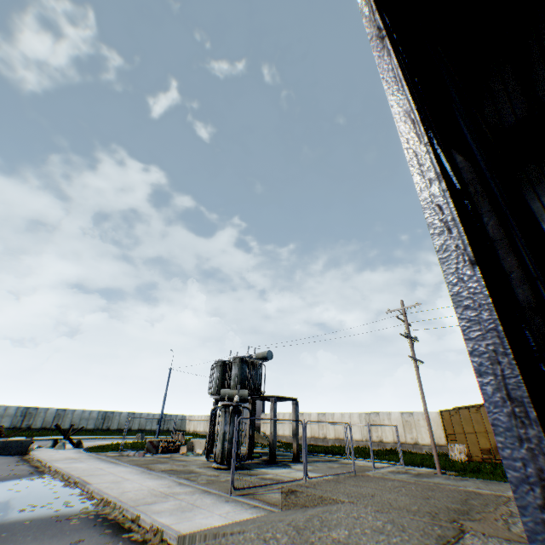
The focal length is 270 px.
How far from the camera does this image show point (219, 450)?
13.7 metres

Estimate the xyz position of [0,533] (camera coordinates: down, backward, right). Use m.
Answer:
(5.48, -5.72, -5.71)

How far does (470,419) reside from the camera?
20.0 meters

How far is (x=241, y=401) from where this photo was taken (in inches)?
678

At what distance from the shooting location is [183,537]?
5.24m

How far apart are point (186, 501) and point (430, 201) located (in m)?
9.57

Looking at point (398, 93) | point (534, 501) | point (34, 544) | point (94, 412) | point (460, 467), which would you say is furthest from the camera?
point (94, 412)

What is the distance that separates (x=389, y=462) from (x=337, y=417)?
16275mm

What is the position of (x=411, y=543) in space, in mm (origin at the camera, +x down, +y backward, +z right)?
(3931, -3949, 2018)

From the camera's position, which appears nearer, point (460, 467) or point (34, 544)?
point (34, 544)

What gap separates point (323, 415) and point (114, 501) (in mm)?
32386

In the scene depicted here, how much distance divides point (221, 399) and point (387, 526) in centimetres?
1402

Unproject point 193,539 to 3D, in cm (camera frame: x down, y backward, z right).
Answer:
(494, -504, -146)

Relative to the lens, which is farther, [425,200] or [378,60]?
[378,60]

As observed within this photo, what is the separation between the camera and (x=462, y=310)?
1871 millimetres

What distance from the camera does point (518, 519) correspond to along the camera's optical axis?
5191mm

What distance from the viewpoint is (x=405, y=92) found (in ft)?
9.91

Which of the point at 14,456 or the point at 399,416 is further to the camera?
the point at 399,416

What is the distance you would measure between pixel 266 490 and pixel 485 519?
657 centimetres

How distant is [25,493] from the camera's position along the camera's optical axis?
8789 mm

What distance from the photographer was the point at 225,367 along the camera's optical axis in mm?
22812

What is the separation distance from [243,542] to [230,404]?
452 inches

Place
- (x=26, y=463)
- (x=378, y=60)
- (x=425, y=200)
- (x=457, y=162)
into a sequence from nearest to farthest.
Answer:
(x=425, y=200), (x=378, y=60), (x=457, y=162), (x=26, y=463)
